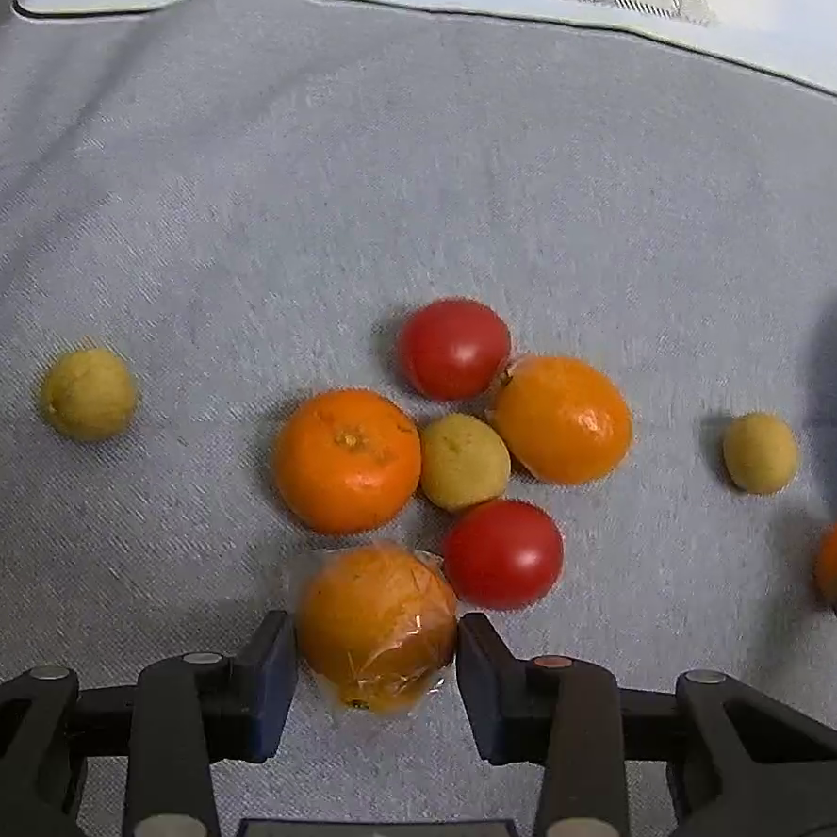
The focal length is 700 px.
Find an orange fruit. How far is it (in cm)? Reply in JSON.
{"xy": [344, 452], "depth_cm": 17.5}
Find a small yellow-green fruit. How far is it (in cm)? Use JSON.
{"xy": [88, 397], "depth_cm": 17.7}
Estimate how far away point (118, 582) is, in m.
0.183
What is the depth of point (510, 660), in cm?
11.4
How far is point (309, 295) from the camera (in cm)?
21.9
